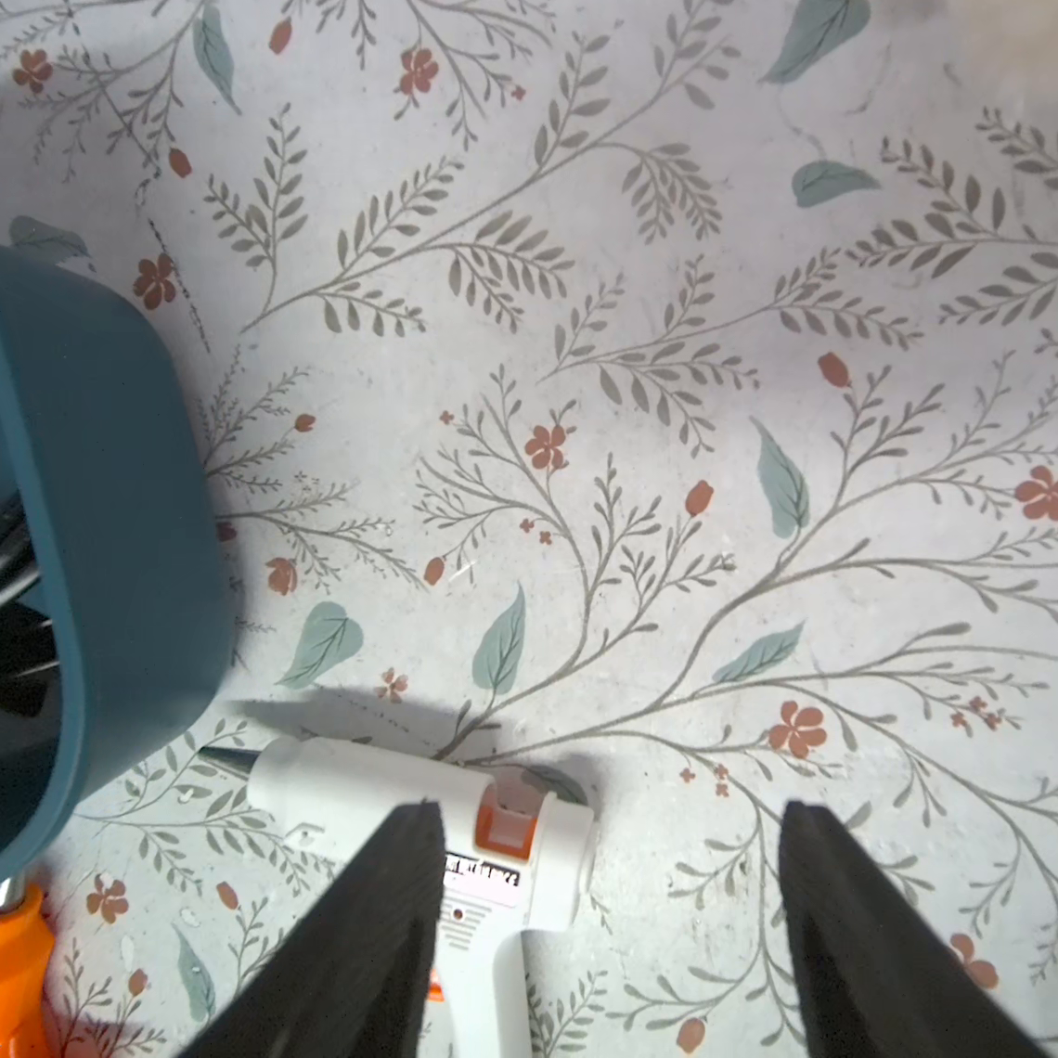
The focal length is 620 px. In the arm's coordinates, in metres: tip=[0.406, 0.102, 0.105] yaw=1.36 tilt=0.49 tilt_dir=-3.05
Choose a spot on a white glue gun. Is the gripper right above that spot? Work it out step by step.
White glue gun: at (329, 785)
Spot straight below the gripper: (661, 672)
Offset right in the image ≈ -0.095 m
Offset up in the image ≈ -0.030 m
Image right, in the arm's axes = (cos(yaw), sin(yaw)) = (cos(1.36), sin(1.36)) = (0.209, 0.978)
Image up, in the arm's axes = (-sin(yaw), cos(yaw)) = (-0.978, 0.209)
Move = offset right × image right + offset up × image up = -0.095 × (0.209, 0.978) + (-0.030) × (-0.978, 0.209) = (0.009, -0.099) m
Target = tip + move = (0.406, 0.102) + (0.009, -0.099) = (0.415, 0.003) m
Distance to move = √(0.009² + (-0.099)²) = 0.099 m
Lined up (within 0.02 m)? 0.099 ≥ 0.02, so no
